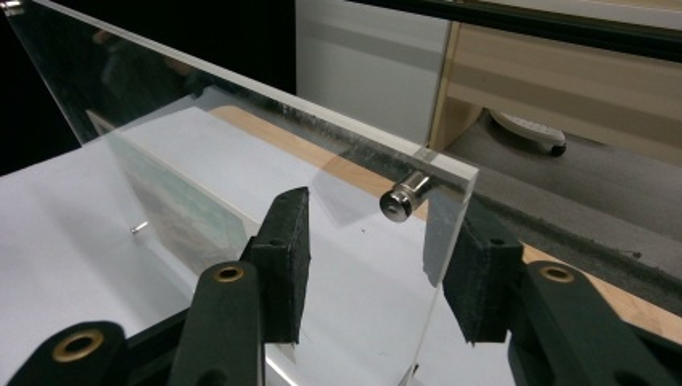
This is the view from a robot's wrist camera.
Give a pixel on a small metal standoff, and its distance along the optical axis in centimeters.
column 406, row 197, 7.6 cm
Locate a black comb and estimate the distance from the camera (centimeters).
No black comb in view, so I can't say.
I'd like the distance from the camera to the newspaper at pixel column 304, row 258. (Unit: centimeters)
No newspaper in view, so I can't say.
